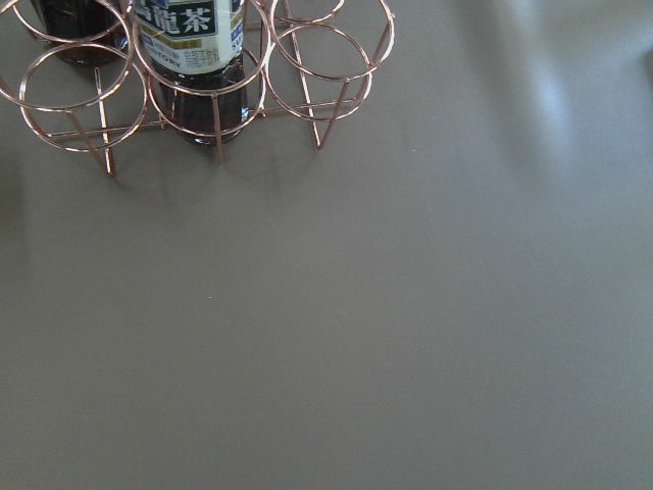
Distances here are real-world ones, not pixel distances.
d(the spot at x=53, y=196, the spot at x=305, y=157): 0.208 m
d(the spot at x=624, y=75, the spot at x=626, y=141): 0.079 m
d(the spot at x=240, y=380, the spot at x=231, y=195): 0.153 m
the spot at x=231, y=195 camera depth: 0.405 m
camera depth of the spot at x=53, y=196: 0.377 m
